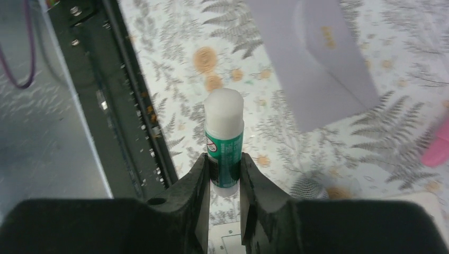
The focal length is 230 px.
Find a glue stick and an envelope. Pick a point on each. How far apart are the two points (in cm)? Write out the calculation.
Glue stick: pixel (223, 102), depth ≈ 10.0 cm
Envelope: pixel (317, 59), depth ≈ 31.7 cm
Difference in the image plane ≈ 15.4 cm
Depth difference = 31.7 - 10.0 = 21.7 cm
Distance = √(difference in the image plane² + depth difference²) = √(15.4² + 21.7²) = 26.6 cm
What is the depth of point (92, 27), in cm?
40.9
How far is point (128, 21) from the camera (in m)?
0.391
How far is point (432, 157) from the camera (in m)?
0.276
